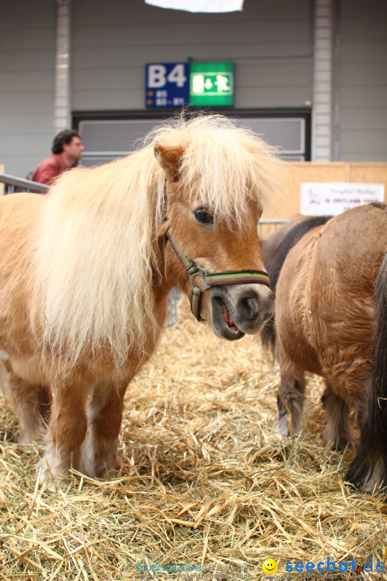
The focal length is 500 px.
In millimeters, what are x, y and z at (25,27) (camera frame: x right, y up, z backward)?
(-3121, 4889, -9203)

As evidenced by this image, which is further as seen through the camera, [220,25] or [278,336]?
[220,25]

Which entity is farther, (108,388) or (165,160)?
(108,388)

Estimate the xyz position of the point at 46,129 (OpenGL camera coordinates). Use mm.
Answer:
(-2759, 3012, -9297)

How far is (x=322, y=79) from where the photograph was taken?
871 cm

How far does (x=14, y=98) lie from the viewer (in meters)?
9.37

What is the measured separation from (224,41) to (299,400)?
7.87 meters

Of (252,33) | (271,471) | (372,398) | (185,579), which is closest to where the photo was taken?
(185,579)

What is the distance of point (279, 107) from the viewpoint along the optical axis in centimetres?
882

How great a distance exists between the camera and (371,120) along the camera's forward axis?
28.9 feet

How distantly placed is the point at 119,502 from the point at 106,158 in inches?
312

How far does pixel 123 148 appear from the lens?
28.9 ft

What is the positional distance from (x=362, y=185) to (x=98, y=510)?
571 cm

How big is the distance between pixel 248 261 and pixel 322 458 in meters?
1.33

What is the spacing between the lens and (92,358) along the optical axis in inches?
77.4

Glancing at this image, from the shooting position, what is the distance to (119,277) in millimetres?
1889

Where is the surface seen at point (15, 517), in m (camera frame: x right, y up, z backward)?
(-0.67, -0.86, -1.87)

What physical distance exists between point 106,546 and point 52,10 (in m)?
9.90

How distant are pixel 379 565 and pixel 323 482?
659mm

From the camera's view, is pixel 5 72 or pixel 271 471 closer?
pixel 271 471

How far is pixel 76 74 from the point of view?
30.1ft

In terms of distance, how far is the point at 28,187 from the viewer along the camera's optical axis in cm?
364

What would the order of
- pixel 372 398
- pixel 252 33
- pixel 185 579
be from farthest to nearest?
pixel 252 33 > pixel 372 398 > pixel 185 579
